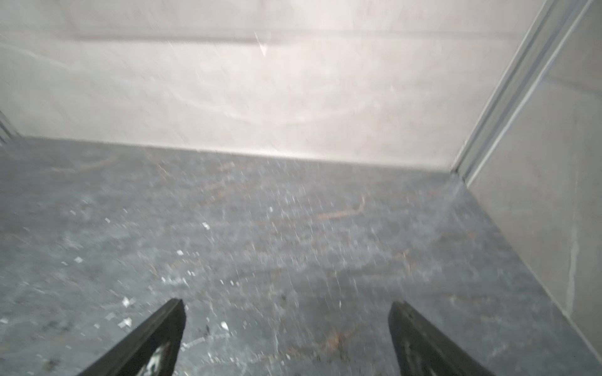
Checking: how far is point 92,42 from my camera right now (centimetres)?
Maybe 43.4 cm.
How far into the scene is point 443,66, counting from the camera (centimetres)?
It's roughly 37.9 cm from the lens.
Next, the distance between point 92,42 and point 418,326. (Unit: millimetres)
It comes to 662 mm.
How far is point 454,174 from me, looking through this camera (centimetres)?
Estimated at 44.5 cm.
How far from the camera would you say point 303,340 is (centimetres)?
Depth: 22.6 cm.
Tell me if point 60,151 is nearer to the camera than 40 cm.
No
